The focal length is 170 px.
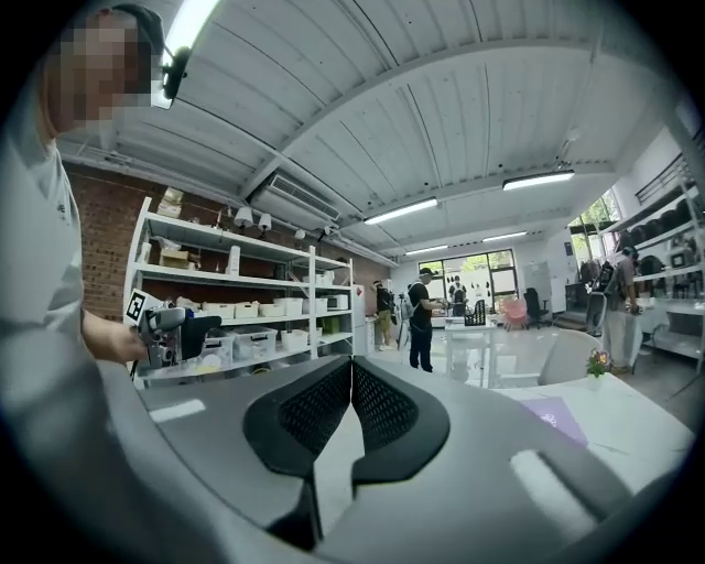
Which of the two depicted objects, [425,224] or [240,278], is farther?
[425,224]

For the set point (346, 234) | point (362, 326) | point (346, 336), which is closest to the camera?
point (346, 336)

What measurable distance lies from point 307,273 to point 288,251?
104.6 cm

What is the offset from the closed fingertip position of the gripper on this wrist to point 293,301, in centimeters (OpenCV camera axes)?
(-74.7, 30.1, 193.0)

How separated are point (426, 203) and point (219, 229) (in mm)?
2657

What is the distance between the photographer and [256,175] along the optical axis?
1808 millimetres

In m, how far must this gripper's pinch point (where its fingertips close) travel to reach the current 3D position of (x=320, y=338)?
2.767

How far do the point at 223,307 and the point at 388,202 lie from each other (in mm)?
2950

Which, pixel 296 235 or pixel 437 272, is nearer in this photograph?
pixel 296 235

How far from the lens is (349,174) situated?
2.178 metres

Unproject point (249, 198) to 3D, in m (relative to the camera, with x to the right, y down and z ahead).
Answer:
(-1.584, -1.145, 2.196)

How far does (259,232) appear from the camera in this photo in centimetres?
244.7

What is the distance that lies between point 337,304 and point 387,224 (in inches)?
87.85

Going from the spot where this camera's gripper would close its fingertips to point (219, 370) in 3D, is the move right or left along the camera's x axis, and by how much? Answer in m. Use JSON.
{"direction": "left", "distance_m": 1.124}

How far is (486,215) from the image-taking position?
3188 mm

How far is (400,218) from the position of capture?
3.525 meters

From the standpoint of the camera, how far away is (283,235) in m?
2.785

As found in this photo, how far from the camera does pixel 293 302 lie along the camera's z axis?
203.5cm

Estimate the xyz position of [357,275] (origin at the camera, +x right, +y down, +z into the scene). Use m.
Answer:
(0.127, 0.067, 4.609)

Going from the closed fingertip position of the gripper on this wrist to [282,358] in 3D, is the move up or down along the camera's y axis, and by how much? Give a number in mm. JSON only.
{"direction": "down", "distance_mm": 1071}

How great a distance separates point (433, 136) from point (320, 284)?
2470mm

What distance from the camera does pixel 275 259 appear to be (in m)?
2.463

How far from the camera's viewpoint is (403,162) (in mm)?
1949

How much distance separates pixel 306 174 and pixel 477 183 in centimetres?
254.7

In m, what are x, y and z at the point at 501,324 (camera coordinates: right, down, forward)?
(4.937, 1.693, 4.321)

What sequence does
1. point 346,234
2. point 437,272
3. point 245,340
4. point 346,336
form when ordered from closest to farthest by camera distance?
1. point 245,340
2. point 346,336
3. point 346,234
4. point 437,272

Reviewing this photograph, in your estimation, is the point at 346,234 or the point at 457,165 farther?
the point at 346,234
